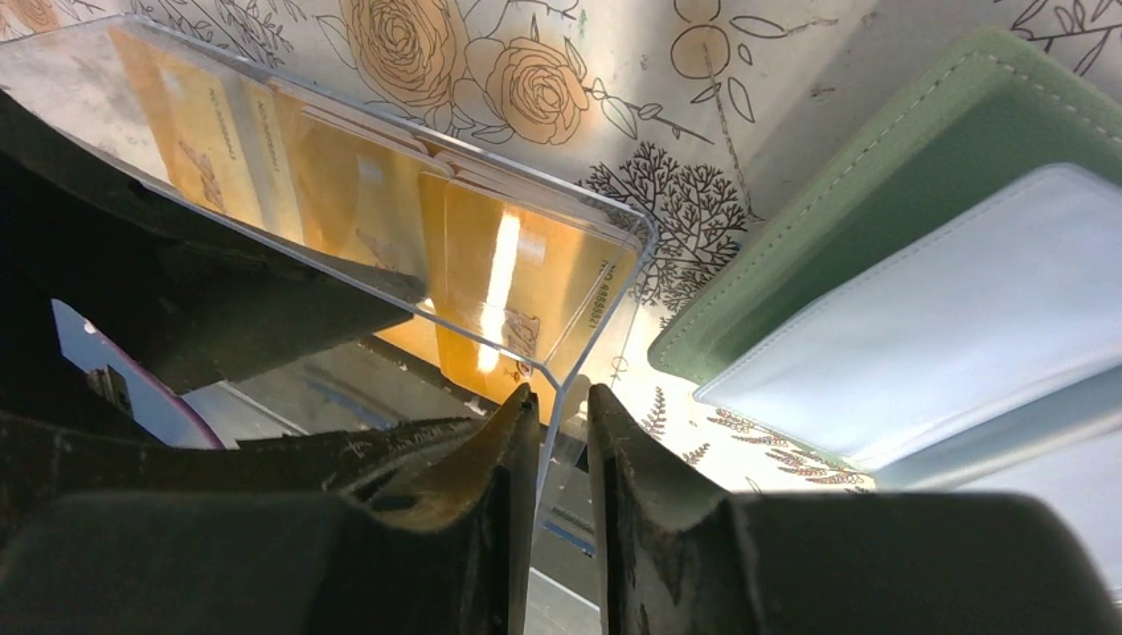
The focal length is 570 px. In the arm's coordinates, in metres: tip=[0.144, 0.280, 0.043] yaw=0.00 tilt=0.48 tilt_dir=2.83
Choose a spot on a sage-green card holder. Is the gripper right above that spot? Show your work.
Sage-green card holder: at (999, 115)
Where the gripper would land: (597, 342)
Offset right in the picture ≈ 0.068 m
Offset up in the picture ≈ 0.076 m
Picture right, in the arm's axes = (cos(yaw), sin(yaw)) = (cos(0.00), sin(0.00)) = (1.000, 0.000)
Picture up, in the arm's axes = (-sin(yaw), cos(yaw)) = (0.000, 1.000)
Move = offset right × picture right + offset up × picture up = 0.068 × (1.000, 0.000) + 0.076 × (0.000, 1.000) = (0.068, 0.076) m
Goal = tip + move = (0.144, 0.280) + (0.068, 0.076) = (0.212, 0.356) m
Distance to move = √(0.068² + 0.076²) = 0.102 m
Lined up (within 0.02 m)? 0.102 ≥ 0.02, so no
